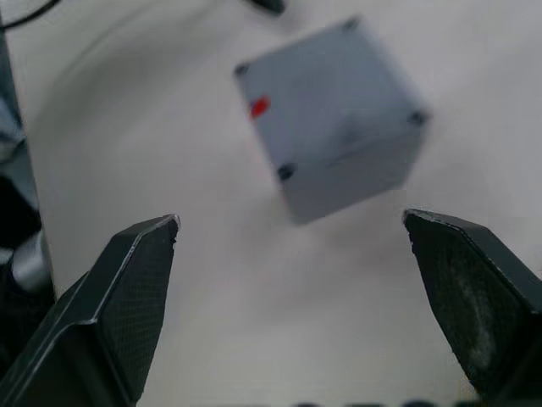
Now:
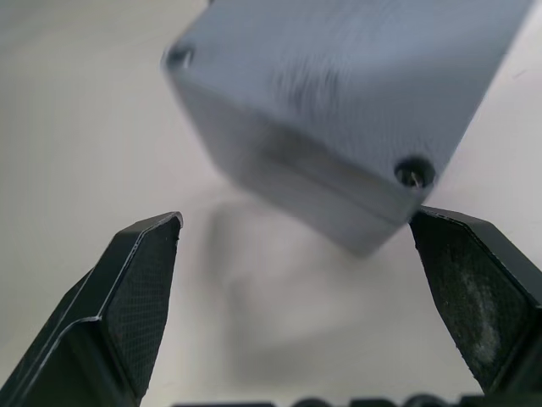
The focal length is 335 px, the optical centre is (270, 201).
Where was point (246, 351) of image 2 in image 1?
[308, 304]
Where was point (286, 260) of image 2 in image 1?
[319, 245]
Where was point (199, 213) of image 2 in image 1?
[256, 229]
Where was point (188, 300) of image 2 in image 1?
[264, 283]
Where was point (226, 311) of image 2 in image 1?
[289, 284]
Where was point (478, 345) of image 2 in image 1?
on the gripper
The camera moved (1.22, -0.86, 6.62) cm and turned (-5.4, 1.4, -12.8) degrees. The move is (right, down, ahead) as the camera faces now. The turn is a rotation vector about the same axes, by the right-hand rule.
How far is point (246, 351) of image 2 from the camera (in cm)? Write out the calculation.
Same point in image 1: (308, 304)
Lens distortion: small
Corrected for the turn = (308, 304) rotated by (5.4, -1.4, 12.8) degrees = (279, 275)
Shift in y = 275 − 351 = -76 px
Pixels from centre = 275 − 201 = 74 px
Depth = (focal length × move down − pixels from centre × move ahead) / shift = (335 × (-0.86) − 74 × 6.62) / (-76) = (-288.1 − 489.88) / (-76) = -777.98 / (-76) = 10.2 cm
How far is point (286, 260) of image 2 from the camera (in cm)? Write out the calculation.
Same point in image 1: (319, 245)
Lens distortion: small
Corrected for the turn = (319, 245) rotated by (5.4, -1.4, 12.8) degrees = (303, 222)
Shift in y = 222 − 260 = -38 px
Pixels from centre = 222 − 201 = 21 px
Depth = (focal length × move down − pixels from centre × move ahead) / shift = (335 × (-0.86) − 21 × 6.62) / (-38) = (-288.1 − 139.02) / (-38) = -427.12 / (-38) = 11.2 cm
